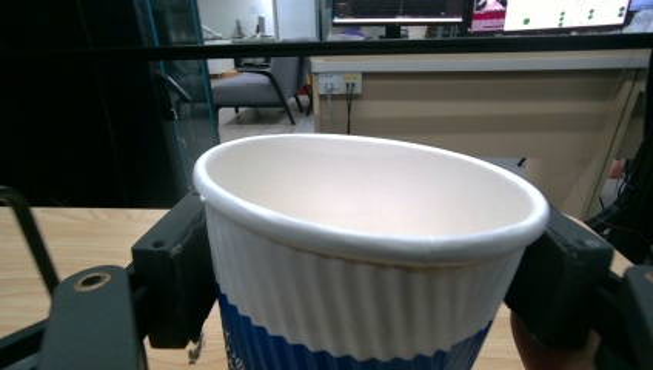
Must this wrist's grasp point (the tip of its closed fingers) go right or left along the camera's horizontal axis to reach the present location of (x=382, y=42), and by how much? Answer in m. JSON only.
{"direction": "right", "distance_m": 0.148}

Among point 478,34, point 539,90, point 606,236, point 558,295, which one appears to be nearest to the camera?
point 558,295

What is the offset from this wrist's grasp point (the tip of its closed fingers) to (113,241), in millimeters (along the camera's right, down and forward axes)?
(-218, 49, 215)

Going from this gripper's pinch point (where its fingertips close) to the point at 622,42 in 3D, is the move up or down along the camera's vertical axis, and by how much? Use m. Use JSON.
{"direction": "up", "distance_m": 0.378}

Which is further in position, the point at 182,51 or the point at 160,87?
the point at 160,87

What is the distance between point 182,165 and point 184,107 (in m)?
0.280

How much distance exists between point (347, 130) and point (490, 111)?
0.576m

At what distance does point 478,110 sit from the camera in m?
1.334

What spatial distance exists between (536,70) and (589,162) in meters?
0.504

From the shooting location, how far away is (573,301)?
0.218 ft

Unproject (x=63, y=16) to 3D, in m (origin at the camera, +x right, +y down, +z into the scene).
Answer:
(-0.787, -0.507, 1.001)

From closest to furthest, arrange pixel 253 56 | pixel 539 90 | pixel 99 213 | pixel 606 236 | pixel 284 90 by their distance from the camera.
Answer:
pixel 99 213 → pixel 253 56 → pixel 606 236 → pixel 539 90 → pixel 284 90

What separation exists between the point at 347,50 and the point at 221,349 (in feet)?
2.847

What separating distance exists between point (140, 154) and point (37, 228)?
128.0cm

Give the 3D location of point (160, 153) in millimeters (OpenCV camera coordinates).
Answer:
(-668, -126, 1356)

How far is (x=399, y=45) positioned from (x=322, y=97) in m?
0.503

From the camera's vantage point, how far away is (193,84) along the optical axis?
5.371 ft

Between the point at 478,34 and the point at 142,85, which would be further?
the point at 478,34

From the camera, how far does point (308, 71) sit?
361.5 cm

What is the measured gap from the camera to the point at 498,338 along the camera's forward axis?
0.212m

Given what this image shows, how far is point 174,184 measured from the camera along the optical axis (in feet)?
4.717

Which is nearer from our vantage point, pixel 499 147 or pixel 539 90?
pixel 539 90

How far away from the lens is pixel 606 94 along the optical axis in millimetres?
1269

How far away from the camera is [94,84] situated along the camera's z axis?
3.570ft

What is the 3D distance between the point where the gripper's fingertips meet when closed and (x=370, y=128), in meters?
1.325

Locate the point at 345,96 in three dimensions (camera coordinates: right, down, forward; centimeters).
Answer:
(8.2, -35.5, 134.9)

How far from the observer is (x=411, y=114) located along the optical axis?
1.365 meters
